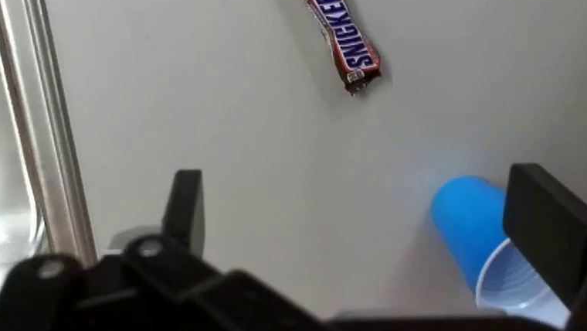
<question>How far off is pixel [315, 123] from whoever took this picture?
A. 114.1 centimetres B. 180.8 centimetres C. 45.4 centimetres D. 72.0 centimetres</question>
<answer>C</answer>
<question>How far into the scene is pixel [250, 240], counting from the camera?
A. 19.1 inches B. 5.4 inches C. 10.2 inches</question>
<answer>A</answer>
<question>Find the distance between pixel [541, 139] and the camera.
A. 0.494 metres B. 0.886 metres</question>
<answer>A</answer>
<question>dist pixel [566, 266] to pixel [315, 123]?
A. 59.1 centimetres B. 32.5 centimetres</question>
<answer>B</answer>
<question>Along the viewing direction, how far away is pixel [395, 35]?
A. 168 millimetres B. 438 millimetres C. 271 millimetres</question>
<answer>B</answer>
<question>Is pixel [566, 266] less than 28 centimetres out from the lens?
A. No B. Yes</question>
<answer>B</answer>
